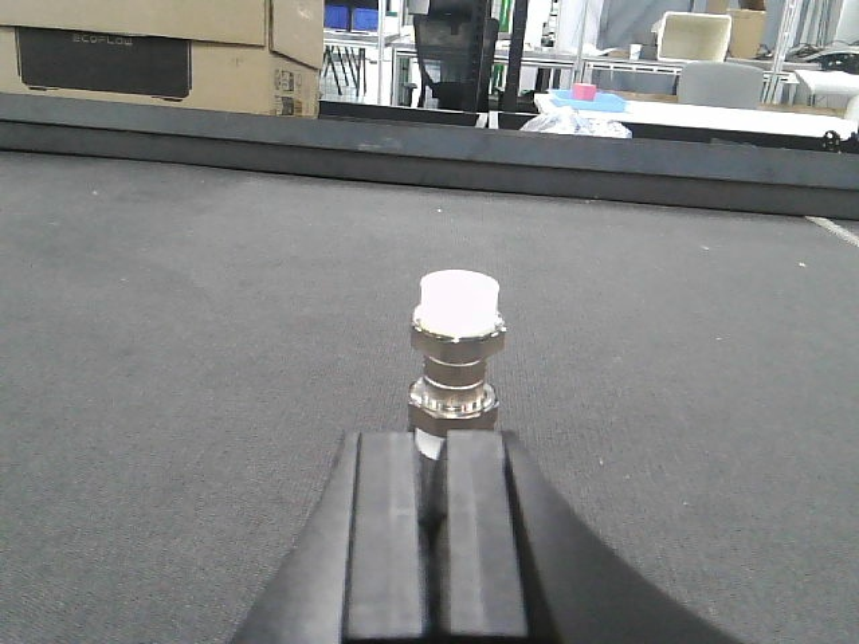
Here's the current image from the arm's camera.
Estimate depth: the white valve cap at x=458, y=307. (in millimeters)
Roughly 319 millimeters.

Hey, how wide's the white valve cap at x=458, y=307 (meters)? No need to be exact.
Roughly 0.04 meters.

